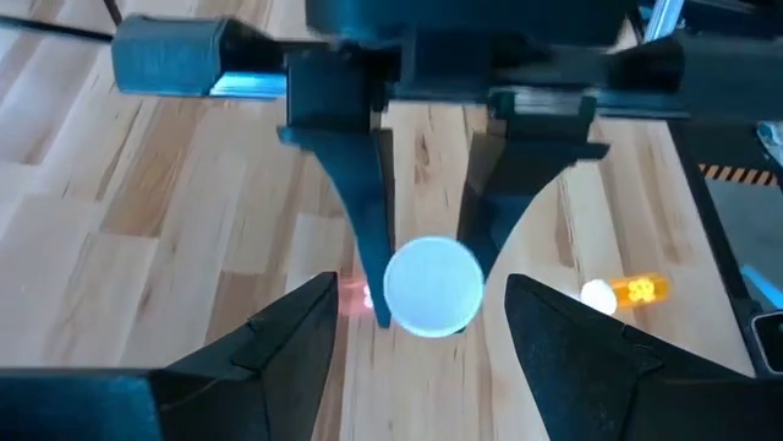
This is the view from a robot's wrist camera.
Q: How far must the end effector travel sideways and vertically to aim directly at the white cap seen at column 433, row 277?
A: right 0.001 metres; up 0.005 metres
Q: the depth at the white cap seen at column 433, row 277?
A: 0.107 metres
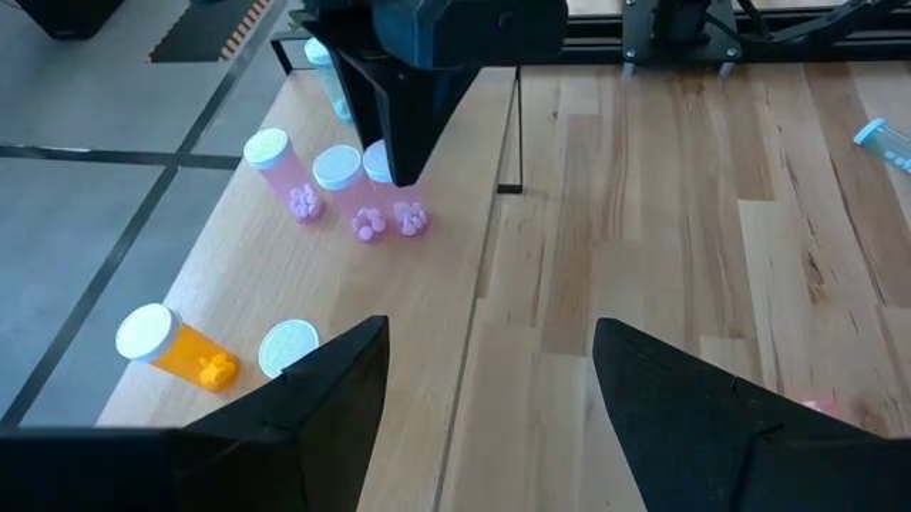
Q: How far must the end effector travel sideways and vertically to aim directly at the pink bottle seen at column 271, row 155?
A: left 0.117 metres; up 0.022 metres
Q: the depth at the pink bottle seen at column 271, row 155?
A: 0.261 metres
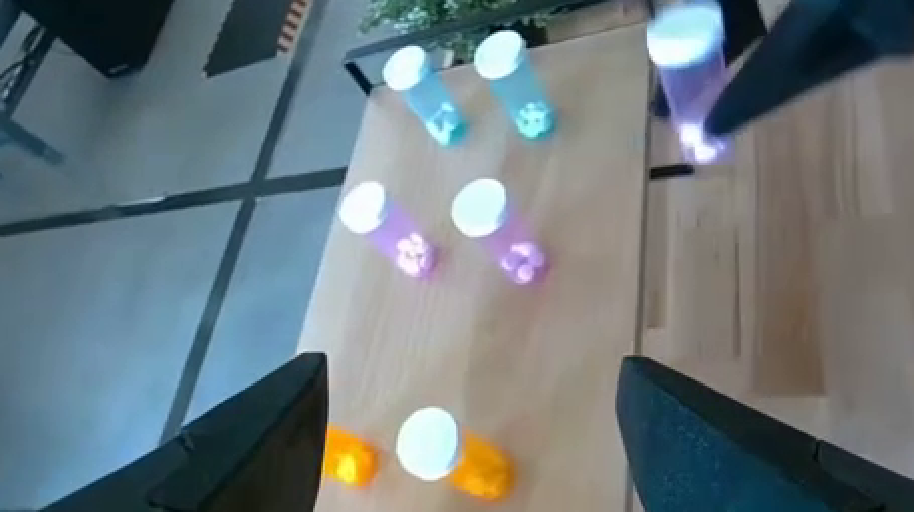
Q: How far must the end effector travel sideways and vertically to aim directly at the orange bottle seen at column 446, row 452?
A: left 0.003 metres; down 0.088 metres
Q: the depth at the orange bottle seen at column 446, row 452?
A: 0.240 metres
